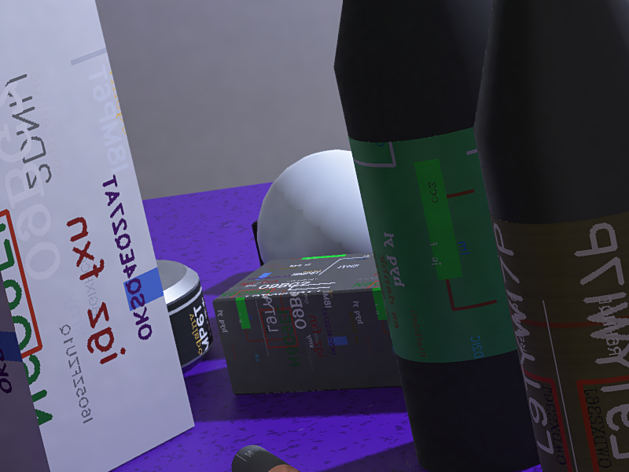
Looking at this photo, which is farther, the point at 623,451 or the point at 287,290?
the point at 287,290

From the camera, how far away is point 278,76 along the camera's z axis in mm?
1545

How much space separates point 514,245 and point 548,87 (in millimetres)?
46

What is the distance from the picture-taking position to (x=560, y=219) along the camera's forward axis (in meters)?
0.700

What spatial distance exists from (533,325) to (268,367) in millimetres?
292

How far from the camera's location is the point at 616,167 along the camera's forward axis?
2.278 ft

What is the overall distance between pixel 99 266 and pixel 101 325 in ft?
0.070

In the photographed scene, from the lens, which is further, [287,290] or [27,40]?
[287,290]

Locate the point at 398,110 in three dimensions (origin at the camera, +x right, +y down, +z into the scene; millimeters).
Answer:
(27, -40, 836)

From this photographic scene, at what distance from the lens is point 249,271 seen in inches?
46.77

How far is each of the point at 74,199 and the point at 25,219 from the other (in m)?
0.023

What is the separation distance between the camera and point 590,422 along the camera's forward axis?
0.715 metres

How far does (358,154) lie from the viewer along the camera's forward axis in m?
0.856

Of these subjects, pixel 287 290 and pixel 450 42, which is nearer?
pixel 450 42

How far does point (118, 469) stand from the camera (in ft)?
3.125

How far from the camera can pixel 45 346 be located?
36.52 inches

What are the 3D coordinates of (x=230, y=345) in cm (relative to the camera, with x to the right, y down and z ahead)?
(-3.2, 4.2, 100.2)

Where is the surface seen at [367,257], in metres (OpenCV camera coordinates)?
(0.020, 0.008, 1.011)

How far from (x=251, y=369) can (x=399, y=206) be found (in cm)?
17.3

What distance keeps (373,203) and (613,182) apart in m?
0.173

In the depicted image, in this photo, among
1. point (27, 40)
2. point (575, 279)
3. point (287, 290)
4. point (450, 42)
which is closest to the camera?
point (575, 279)

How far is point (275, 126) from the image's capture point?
1555 mm

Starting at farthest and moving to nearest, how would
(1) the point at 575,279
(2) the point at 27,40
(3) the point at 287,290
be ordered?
1. (3) the point at 287,290
2. (2) the point at 27,40
3. (1) the point at 575,279
